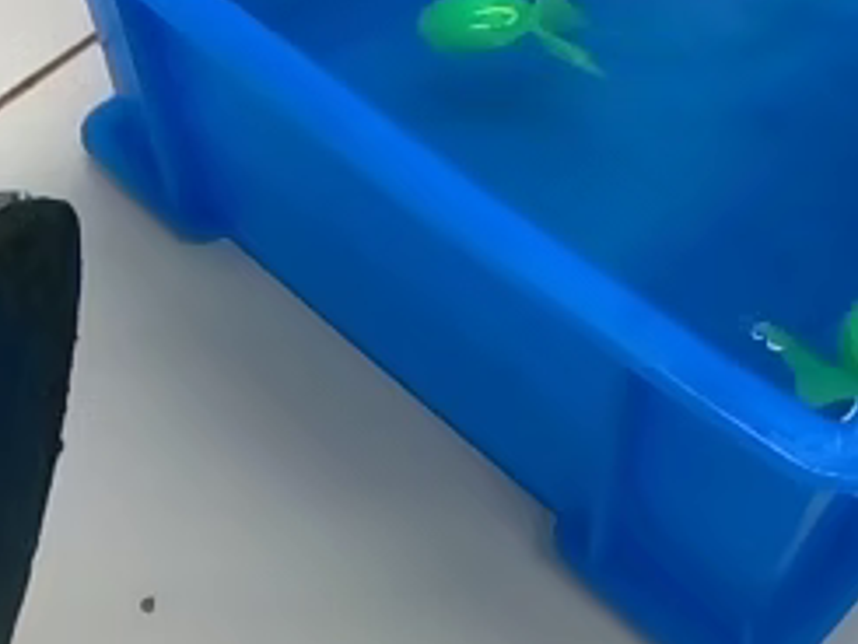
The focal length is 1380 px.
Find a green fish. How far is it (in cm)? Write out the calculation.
Position in the image: (485, 15)
Endpoints: (450, 55), (584, 14)
Size in pixels = √((584 - 450)² + (55 - 14)²) = 140 px
True size ≈ 3.1 cm
Depth = focal length · true size / size in pixels = 1380 · 3.1 / 140 = 30.6 cm
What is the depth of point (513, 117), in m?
0.28
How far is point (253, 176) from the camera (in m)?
0.24
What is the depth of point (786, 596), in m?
0.20
